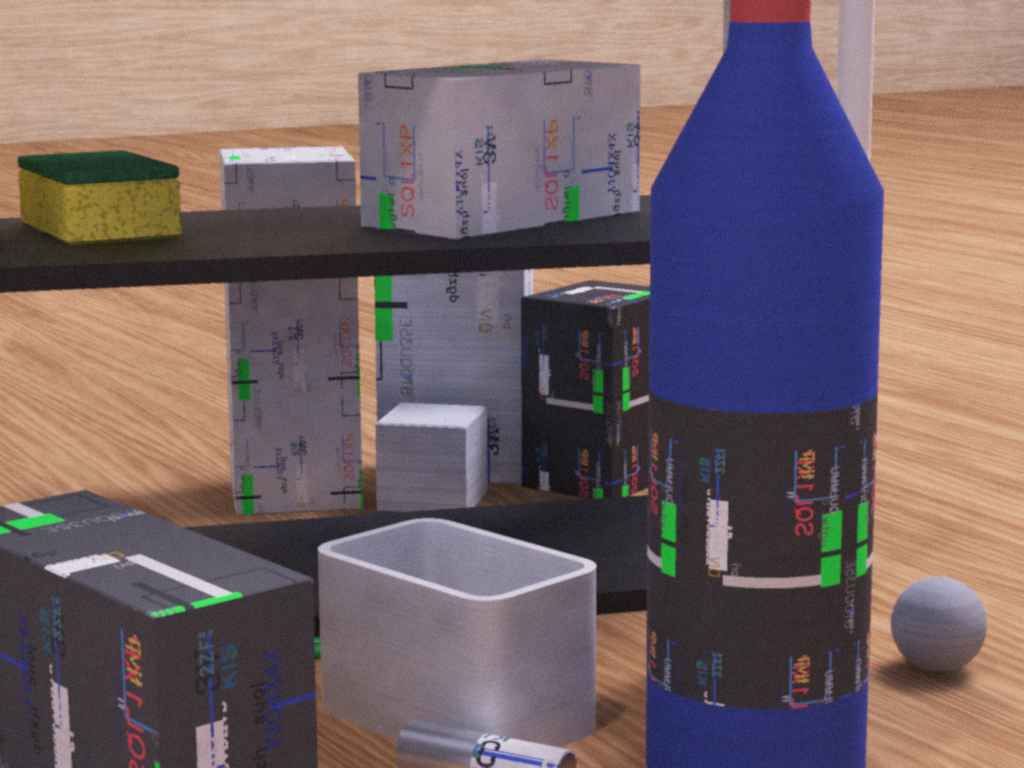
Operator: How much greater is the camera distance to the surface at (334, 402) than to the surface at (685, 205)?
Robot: 0.434m
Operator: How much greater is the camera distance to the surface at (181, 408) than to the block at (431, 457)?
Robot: 0.279m
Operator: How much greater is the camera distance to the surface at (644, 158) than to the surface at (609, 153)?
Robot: 1.968m
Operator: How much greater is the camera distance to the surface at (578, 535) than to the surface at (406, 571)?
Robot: 0.191m
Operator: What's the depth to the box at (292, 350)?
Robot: 1.197m
